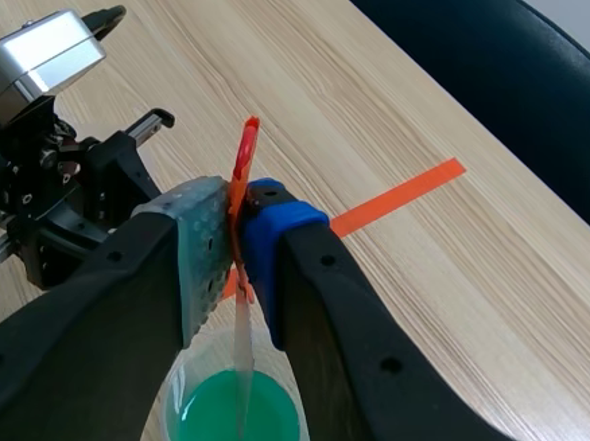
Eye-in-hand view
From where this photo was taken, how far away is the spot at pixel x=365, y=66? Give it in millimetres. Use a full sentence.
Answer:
The z-distance from the camera to the spot at pixel x=365, y=66 is 596 mm.
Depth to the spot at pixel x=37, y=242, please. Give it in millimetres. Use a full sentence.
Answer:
The spot at pixel x=37, y=242 sits 241 mm from the camera.
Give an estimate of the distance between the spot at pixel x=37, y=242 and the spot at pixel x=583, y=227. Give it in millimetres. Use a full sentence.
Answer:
The actual distance between the spot at pixel x=37, y=242 and the spot at pixel x=583, y=227 is close to 486 mm.
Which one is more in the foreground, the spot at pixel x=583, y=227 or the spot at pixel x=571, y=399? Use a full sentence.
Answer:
Comparing the spot at pixel x=583, y=227 with the spot at pixel x=571, y=399, the nearer to the camera is the spot at pixel x=571, y=399.
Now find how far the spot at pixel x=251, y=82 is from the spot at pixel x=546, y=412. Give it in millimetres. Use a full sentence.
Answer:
The vector from the spot at pixel x=546, y=412 to the spot at pixel x=251, y=82 has a length of 407 mm.
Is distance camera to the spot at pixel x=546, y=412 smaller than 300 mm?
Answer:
no
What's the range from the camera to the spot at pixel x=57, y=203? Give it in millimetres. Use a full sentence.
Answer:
The distance between the lens and the spot at pixel x=57, y=203 is 247 mm.
